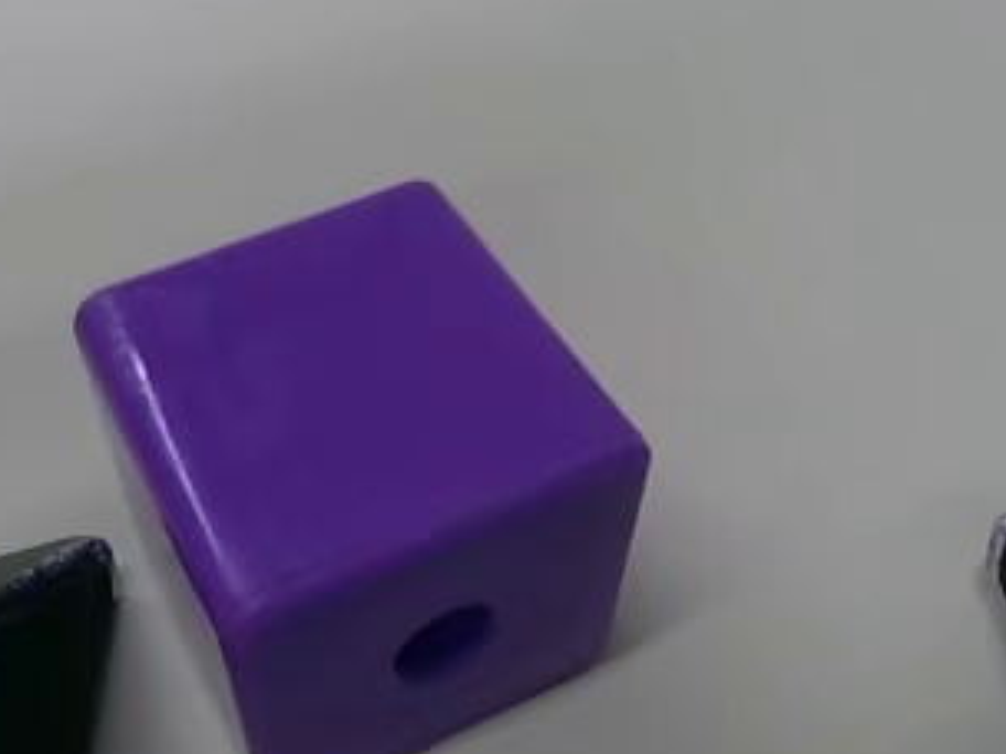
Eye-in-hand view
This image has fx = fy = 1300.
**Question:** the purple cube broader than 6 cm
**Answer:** no

